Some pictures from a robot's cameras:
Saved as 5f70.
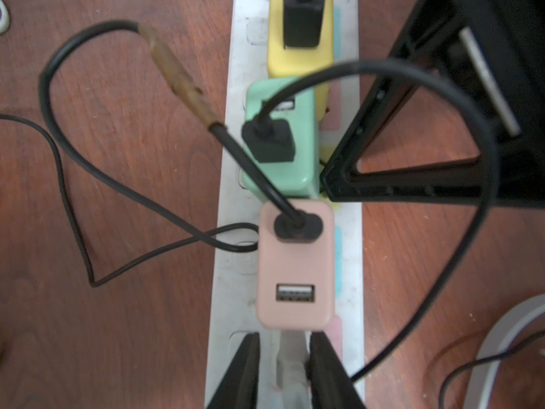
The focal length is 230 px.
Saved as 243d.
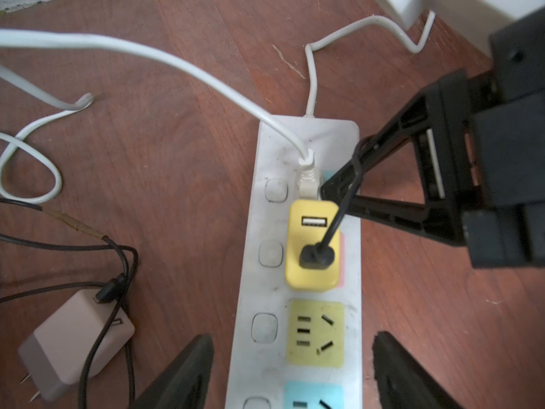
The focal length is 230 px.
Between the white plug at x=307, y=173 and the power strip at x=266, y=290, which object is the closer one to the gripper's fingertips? power strip
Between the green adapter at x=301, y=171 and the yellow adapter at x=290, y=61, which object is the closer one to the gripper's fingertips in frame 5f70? green adapter
